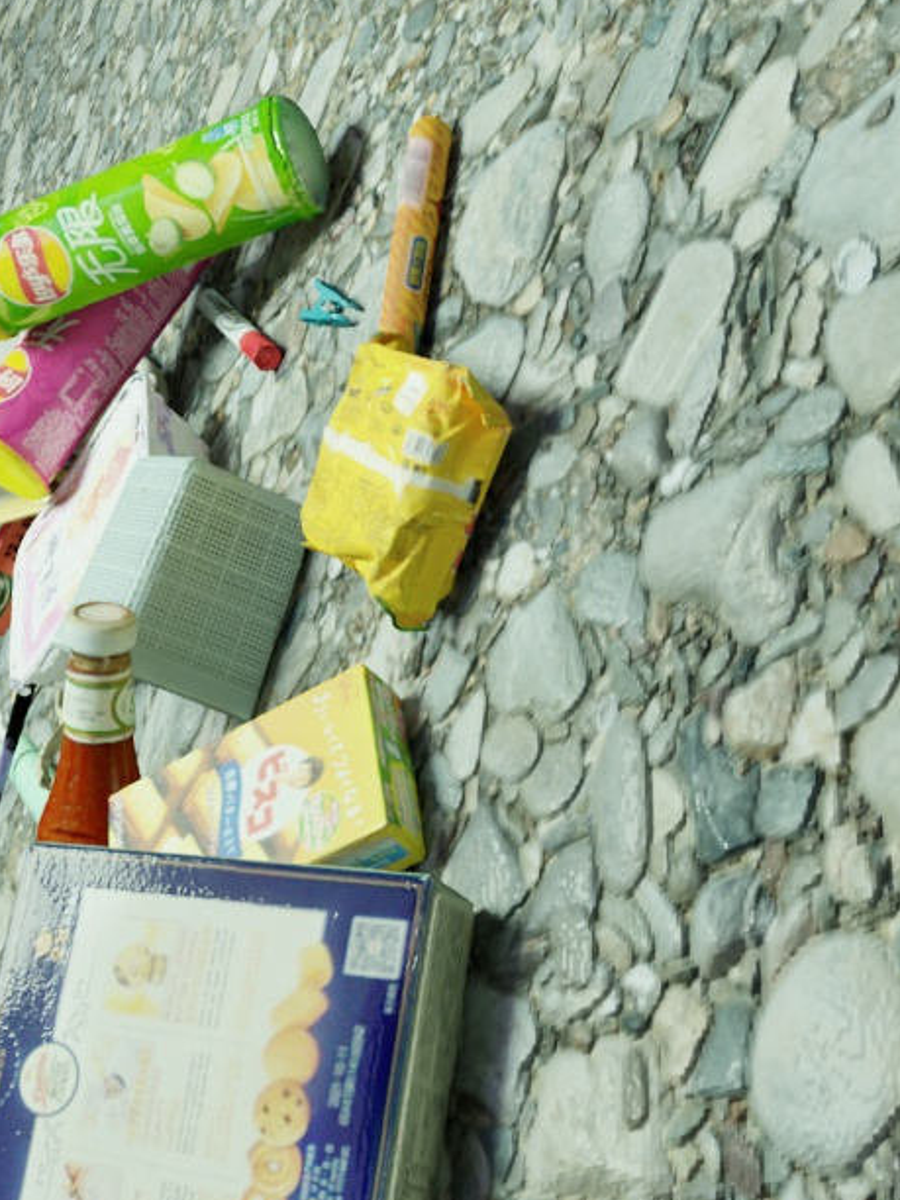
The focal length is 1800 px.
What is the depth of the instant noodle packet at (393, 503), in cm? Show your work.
Edge pixels: (467, 368), (379, 604)
True span ≈ 10.8 cm
Span in pixels = √((467 - 379)² + (604 - 368)²) = 252 px
Distance from the camera = focal length · true span / span in pixels = 1800 · 10.8 / 252 = 77.1 cm
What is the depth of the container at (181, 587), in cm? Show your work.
Edge pixels: (231, 472), (150, 686)
True span ≈ 11.4 cm
Span in pixels = √((231 - 150)² + (686 - 472)²) = 229 px
Distance from the camera = focal length · true span / span in pixels = 1800 · 11.4 / 229 = 89.6 cm
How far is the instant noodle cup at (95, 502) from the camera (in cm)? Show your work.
Edge pixels: (187, 420), (9, 677)
True span ≈ 18.3 cm
Span in pixels = √((187 - 9)² + (677 - 420)²) = 313 px
Distance from the camera = focal length · true span / span in pixels = 1800 · 18.3 / 313 = 105.2 cm
